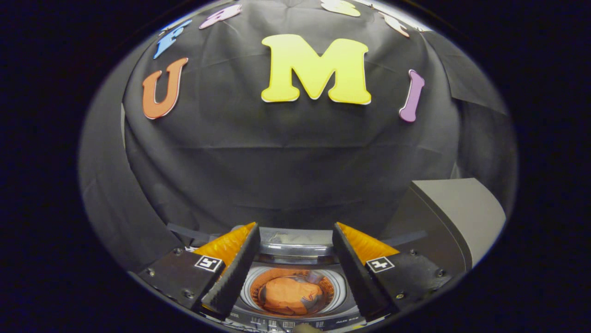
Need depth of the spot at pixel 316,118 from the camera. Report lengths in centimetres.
45.6

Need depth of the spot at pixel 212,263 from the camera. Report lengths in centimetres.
6.1

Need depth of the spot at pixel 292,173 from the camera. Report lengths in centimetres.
55.7

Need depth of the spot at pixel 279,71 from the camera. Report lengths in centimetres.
36.1

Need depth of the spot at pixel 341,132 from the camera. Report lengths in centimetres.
48.9

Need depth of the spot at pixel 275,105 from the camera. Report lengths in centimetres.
42.5

